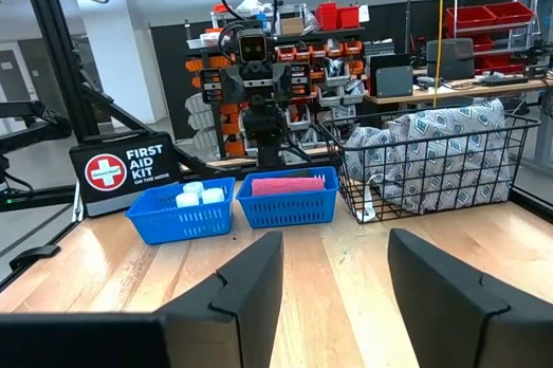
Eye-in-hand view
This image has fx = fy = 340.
Query: The pink tube: still ahead of the fingertips after they advance 60 centimetres in the direction they face? Write 1 for yes and 0 for no.
Result: 0
Query: Would you say the bottles is left or right of the gripper?
Result: The side of the gripper that the bottles is on is the left.
Query: Left or right of the gripper: the pink tube?
Result: Relative to my fingers, the pink tube is on my left.
